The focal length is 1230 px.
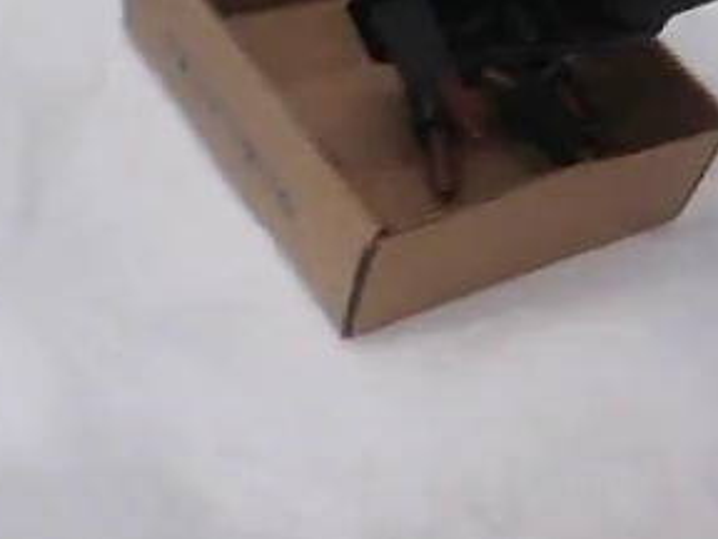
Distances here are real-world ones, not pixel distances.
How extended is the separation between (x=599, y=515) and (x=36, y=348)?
16.8 centimetres

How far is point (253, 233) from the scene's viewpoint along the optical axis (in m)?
0.401

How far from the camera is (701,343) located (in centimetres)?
40.2

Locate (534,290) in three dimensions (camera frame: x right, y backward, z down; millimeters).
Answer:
(58, -405, 7)

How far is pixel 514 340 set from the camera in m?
0.390

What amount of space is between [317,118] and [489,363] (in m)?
0.113

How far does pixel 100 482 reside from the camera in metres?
0.335

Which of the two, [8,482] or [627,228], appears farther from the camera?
[627,228]

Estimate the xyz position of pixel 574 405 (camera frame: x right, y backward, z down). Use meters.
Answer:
(0.067, -0.377, 0.042)

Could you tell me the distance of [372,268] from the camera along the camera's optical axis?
1.165 feet

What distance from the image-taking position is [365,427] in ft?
1.179

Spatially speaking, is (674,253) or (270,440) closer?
(270,440)

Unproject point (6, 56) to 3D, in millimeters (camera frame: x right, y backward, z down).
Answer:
(-117, -432, -71)

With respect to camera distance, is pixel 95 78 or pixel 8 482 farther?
pixel 95 78

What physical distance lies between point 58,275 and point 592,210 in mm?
167

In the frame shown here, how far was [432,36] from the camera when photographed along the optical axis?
15.05 inches

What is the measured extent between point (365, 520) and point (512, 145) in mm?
165

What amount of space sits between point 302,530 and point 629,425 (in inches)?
4.30

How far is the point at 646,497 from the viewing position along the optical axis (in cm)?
35.9

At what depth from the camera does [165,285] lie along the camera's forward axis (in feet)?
1.252

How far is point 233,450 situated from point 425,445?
5.5 centimetres
